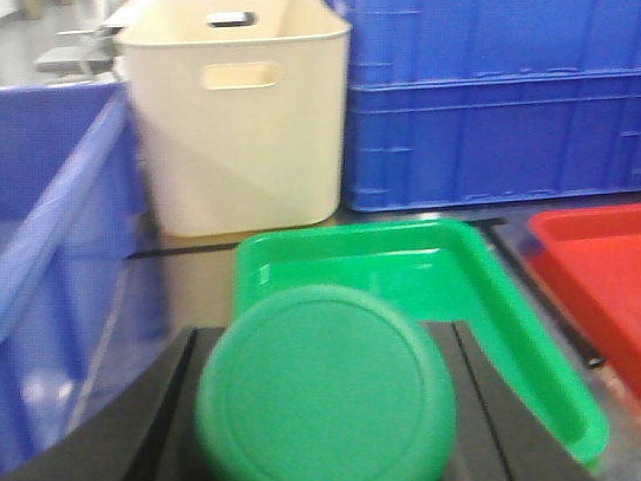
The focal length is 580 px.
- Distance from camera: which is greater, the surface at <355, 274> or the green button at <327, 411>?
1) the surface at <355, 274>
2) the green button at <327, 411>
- 1)
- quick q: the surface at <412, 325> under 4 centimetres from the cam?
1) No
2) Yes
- 1)
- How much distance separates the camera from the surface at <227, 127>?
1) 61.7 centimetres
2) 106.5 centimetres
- 1)
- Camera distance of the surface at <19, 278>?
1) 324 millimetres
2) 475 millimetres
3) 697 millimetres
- 1)
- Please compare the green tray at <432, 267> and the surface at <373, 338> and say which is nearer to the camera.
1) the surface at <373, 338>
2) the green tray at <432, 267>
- 1)
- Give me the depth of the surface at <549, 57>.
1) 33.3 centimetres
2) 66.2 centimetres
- 2)
